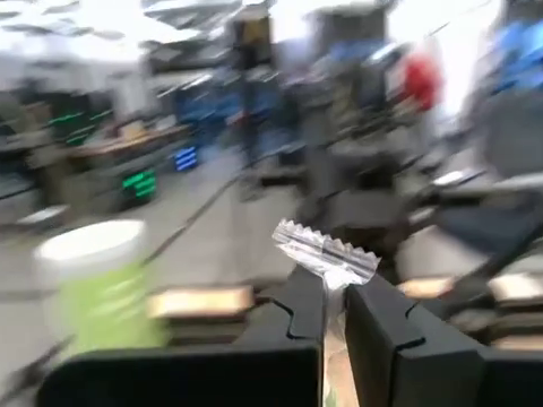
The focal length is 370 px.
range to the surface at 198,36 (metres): 5.29
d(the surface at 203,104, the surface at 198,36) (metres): 0.93
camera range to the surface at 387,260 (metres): 0.27
